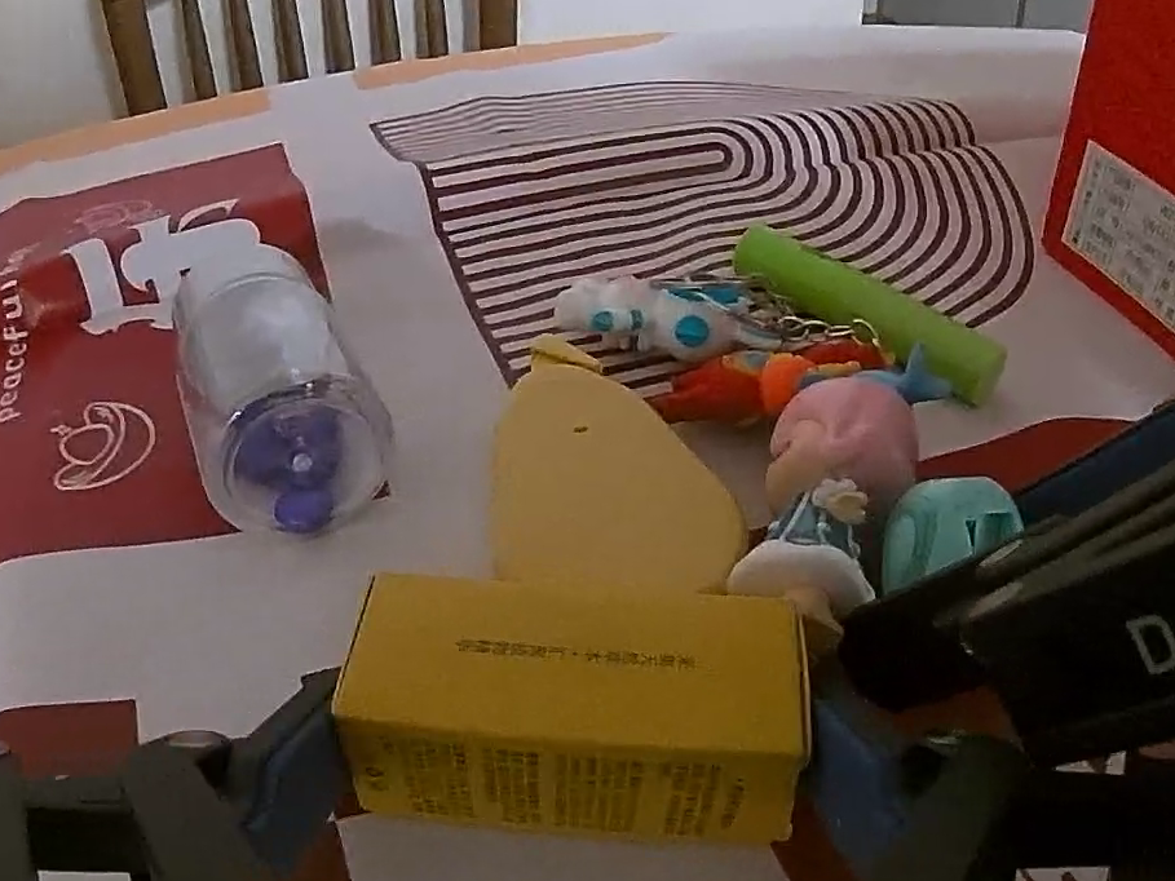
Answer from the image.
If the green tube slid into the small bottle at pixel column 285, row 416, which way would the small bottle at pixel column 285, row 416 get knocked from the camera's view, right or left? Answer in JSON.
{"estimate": "left"}
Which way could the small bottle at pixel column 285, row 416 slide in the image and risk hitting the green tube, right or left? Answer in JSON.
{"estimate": "right"}
